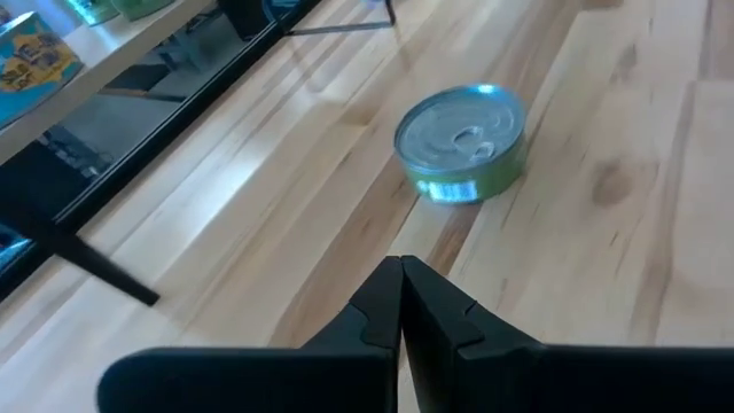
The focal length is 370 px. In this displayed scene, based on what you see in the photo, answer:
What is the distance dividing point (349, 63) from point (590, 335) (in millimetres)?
369

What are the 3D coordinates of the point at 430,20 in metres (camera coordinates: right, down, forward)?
(0.071, -0.219, 0.428)

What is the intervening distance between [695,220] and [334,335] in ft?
0.689

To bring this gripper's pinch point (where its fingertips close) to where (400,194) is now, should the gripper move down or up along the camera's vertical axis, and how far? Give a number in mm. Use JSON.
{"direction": "up", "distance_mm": 30}

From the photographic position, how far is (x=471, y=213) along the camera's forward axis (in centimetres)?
23.6

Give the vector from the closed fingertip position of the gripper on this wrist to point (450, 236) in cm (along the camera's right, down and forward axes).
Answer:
(4.0, -0.2, 12.2)

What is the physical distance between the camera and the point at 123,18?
30.2cm

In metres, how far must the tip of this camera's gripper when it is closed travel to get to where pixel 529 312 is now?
0.108

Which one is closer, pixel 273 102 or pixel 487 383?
pixel 487 383

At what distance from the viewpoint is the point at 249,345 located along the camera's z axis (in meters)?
0.233

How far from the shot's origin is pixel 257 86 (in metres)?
0.484

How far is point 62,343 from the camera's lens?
0.299 m

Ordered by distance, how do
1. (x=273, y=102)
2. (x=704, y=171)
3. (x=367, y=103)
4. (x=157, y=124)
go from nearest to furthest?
(x=704, y=171), (x=367, y=103), (x=273, y=102), (x=157, y=124)

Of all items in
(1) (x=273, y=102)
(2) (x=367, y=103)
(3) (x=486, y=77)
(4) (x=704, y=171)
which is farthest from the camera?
(1) (x=273, y=102)

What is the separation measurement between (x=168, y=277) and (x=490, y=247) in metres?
0.255

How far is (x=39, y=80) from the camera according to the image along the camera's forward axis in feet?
0.688

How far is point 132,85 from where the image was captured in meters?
3.898

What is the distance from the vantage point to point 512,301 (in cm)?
19.2

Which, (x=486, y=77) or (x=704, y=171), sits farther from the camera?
(x=486, y=77)

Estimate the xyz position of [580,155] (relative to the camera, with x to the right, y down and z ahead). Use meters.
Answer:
(0.134, -0.034, 0.234)

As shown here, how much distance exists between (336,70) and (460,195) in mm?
268

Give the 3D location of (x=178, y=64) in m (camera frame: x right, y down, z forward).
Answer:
(-1.930, -1.464, 3.727)

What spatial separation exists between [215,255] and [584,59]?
0.334 m

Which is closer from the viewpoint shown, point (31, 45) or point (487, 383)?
point (487, 383)

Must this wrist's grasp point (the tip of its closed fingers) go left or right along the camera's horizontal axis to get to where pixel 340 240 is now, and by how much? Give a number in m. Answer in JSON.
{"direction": "left", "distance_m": 0.031}

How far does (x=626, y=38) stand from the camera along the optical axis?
0.947ft

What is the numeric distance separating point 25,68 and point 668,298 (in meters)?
0.349
